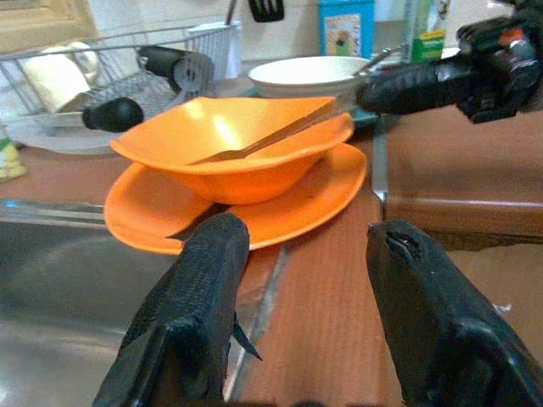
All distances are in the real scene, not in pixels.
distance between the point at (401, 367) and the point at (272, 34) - 0.81 m
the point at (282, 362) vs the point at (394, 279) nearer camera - the point at (394, 279)
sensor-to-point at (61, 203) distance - 0.33 m
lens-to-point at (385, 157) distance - 0.36 m
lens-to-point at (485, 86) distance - 0.22 m
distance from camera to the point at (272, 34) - 0.77 m
